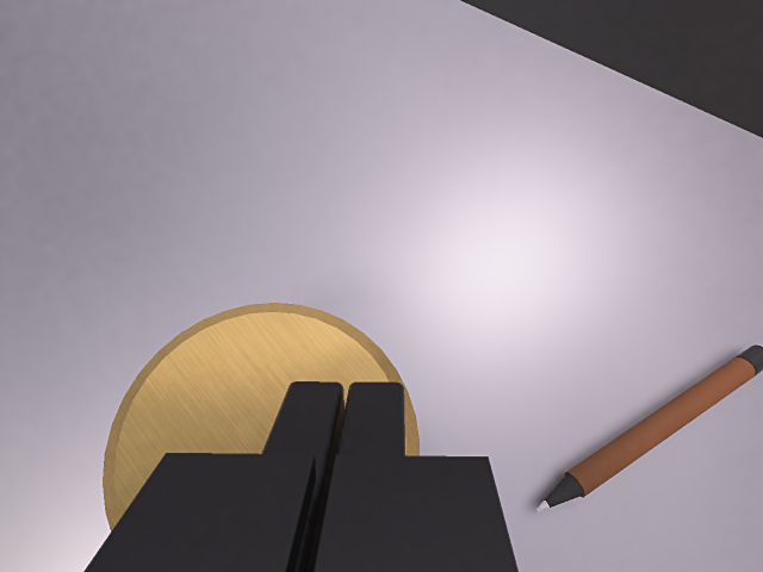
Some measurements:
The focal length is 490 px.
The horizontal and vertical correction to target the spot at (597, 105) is 13.7cm to the right and 6.5cm up.
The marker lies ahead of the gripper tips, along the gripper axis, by 11.3cm.
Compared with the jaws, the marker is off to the right.
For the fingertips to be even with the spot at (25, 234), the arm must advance 14.8cm.
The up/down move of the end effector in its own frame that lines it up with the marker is 7.8cm down.
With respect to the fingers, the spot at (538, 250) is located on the right.
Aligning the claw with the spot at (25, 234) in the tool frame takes 17.5cm to the left and 0.3cm up.
